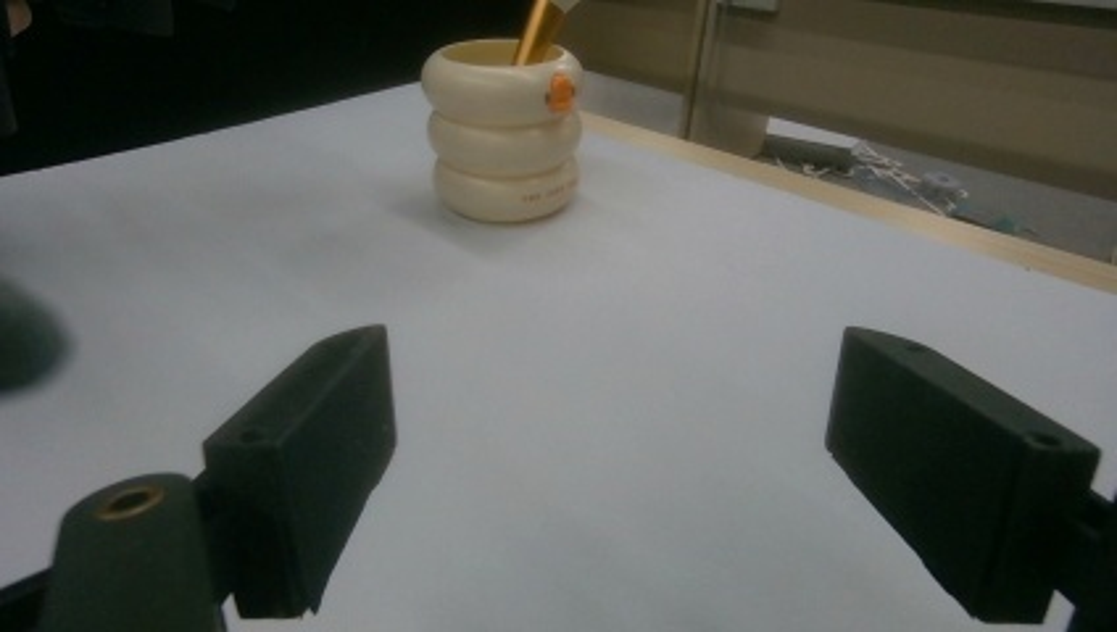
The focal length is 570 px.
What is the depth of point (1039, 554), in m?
0.07
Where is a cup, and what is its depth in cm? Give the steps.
Location: (507, 125)
Opposite edges: (428, 130), (580, 130)
Size in pixels = 580 - 428 = 152 px
Actual size ≈ 9.9 cm
Depth = focal length × actual size / size in pixels = 570 × 9.9 / 152 = 37.1 cm
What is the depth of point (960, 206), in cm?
195.5
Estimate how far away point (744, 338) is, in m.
0.30
